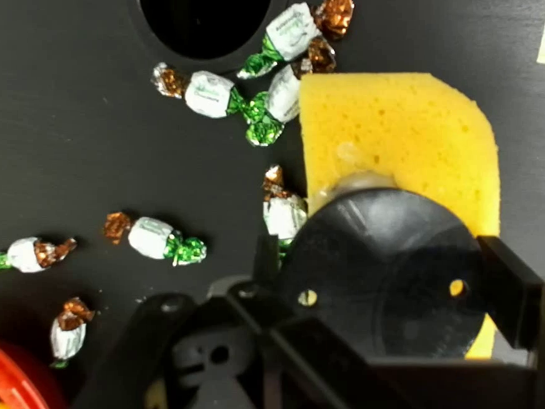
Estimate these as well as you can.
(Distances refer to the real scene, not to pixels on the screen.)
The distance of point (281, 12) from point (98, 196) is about 14.5 cm.
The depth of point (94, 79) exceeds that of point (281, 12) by 3.8 cm.
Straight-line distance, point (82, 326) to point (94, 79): 14.7 cm.
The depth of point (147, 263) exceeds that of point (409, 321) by 12.3 cm.
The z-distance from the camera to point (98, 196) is 27.0 cm.
